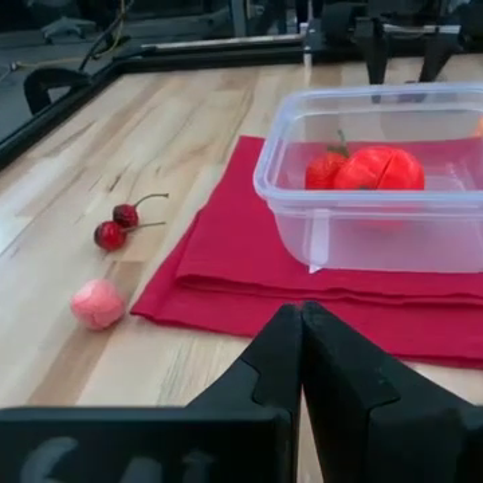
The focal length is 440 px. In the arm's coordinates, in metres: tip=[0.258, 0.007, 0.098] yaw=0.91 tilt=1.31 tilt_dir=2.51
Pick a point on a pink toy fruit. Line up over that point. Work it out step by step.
Pink toy fruit: at (98, 302)
Where the gripper would land: below the image
Error right in the image ≈ -0.116 m
Error up in the image ≈ 0.118 m
Image right, in the arm's axes = (cos(yaw), sin(yaw)) = (cos(0.91), sin(0.91)) = (0.614, 0.790)
Image up, in the arm's axes = (-sin(yaw), cos(yaw)) = (-0.790, 0.614)
Move = error right · image right + error up · image up = -0.116 · (0.614, 0.790) + 0.118 · (-0.790, 0.614) = (-0.164, -0.019) m
New position = tip + move = (0.258, 0.007) + (-0.164, -0.019) = (0.094, -0.012) m
Distance to move = √((-0.164)² + (-0.019)²) = 0.165 m
Lined up already (within 0.02 m)? 0.165 ≥ 0.02, so no
